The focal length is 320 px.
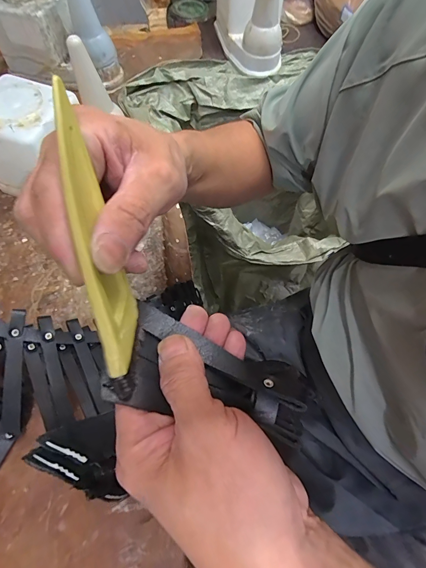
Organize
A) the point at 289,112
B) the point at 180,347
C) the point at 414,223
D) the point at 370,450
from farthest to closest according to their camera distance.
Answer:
the point at 370,450
the point at 289,112
the point at 414,223
the point at 180,347

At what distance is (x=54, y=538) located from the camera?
295 mm

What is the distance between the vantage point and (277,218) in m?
0.91

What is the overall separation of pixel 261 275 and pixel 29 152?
22.03 inches

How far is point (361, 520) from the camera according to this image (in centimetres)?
35.5

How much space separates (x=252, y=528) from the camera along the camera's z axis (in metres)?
0.12

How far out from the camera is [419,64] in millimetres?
208

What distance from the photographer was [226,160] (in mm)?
285

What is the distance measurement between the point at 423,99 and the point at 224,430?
239 millimetres

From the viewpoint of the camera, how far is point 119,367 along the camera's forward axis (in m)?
0.15

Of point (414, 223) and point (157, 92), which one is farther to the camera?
point (157, 92)

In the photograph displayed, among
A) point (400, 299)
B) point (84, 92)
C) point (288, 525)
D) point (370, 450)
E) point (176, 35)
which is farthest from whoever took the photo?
point (176, 35)

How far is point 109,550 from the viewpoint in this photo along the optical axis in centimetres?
29.2

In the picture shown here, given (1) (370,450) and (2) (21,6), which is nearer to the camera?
(1) (370,450)

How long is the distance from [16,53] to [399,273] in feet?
2.15

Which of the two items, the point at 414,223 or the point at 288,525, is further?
the point at 414,223

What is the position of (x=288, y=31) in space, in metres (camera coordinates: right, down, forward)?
(0.156, -0.522, 0.645)

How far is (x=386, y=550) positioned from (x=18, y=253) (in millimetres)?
544

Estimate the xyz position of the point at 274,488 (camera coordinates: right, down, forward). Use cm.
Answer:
(2.4, 8.0, 13.1)

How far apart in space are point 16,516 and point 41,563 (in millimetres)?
45

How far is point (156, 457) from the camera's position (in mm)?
143

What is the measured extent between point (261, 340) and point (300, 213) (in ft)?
1.28

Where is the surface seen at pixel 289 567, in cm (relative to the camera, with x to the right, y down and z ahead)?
(2.8, 10.3, 12.2)
